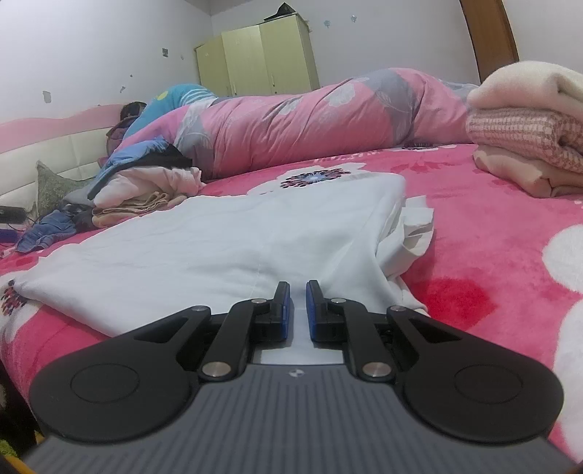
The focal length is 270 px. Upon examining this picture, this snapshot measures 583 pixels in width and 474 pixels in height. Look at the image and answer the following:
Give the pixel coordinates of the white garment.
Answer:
(226, 240)

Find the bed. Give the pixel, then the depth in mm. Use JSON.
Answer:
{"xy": [491, 233], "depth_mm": 171}

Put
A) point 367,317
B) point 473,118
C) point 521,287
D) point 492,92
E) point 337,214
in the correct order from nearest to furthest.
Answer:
point 367,317, point 521,287, point 337,214, point 492,92, point 473,118

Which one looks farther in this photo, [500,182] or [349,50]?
[349,50]

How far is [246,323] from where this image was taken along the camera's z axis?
3.04 inches

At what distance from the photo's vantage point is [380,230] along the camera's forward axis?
0.455 ft

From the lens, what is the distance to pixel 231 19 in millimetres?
2298

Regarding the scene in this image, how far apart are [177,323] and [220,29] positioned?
327.9 cm

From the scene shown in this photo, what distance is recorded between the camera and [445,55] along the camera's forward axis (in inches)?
76.54

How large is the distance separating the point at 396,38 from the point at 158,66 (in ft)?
7.109

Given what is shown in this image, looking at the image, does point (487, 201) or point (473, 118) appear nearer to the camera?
point (487, 201)

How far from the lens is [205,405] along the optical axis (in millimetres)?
43

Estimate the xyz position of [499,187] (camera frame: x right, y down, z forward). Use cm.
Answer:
(27.2, -5.0, 28.7)

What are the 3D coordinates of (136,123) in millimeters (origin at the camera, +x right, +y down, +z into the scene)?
(-695, -444, 980)

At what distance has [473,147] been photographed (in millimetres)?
621

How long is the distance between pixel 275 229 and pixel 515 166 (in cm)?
33.7

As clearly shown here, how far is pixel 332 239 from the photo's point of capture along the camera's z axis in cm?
16.3

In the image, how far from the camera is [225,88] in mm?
2195

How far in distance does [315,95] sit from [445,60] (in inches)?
86.97
